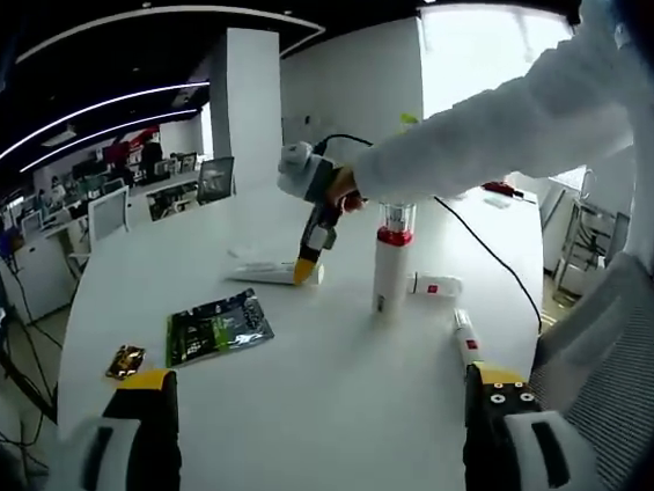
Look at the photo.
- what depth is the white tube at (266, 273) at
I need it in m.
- 0.418 m
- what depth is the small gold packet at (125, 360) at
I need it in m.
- 0.230 m
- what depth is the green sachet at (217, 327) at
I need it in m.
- 0.314 m
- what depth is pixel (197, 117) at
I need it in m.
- 5.108 m
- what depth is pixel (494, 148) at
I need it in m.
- 0.189 m
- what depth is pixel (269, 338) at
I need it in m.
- 0.300 m
